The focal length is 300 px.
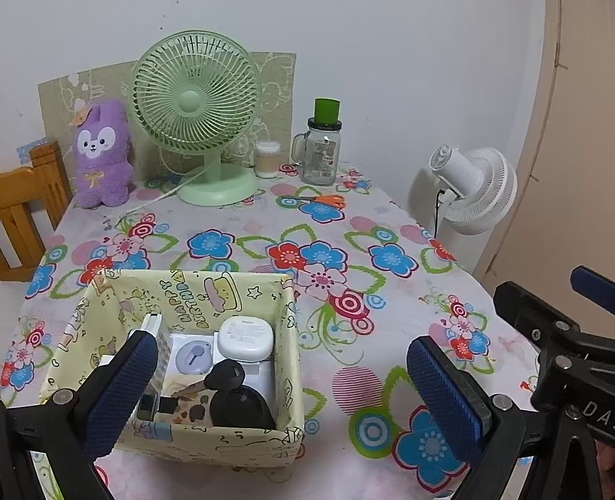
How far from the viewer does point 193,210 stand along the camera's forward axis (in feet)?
1.730

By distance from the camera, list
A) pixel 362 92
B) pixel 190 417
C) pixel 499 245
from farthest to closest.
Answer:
pixel 499 245 > pixel 362 92 > pixel 190 417

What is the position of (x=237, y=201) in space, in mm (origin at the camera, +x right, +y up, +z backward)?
(-134, 94, -565)

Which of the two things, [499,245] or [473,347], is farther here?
[499,245]

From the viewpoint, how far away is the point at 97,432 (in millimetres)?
56

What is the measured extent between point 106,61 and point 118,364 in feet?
2.150

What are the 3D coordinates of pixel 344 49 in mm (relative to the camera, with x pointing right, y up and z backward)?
(99, 481, -608)

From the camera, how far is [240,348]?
25.6cm

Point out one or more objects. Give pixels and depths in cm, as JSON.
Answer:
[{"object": "cotton-swab tub", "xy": [267, 160], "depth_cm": 64.3}, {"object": "purple plush", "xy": [100, 155], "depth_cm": 46.2}, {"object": "green lid", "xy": [327, 111], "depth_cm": 56.1}, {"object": "green desk fan", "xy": [198, 115], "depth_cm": 40.3}, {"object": "pale yellow fabric box", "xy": [198, 291], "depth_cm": 26.9}, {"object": "white card", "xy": [193, 356], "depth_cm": 27.7}]

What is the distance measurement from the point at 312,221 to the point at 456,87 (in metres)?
0.704

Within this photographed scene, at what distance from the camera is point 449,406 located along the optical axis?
74 mm

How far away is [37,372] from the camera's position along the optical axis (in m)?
0.223

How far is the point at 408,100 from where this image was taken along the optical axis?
29.54 inches

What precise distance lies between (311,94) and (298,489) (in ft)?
2.427

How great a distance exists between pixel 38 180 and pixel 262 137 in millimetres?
551

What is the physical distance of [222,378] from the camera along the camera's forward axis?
245 millimetres

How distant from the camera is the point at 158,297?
266mm
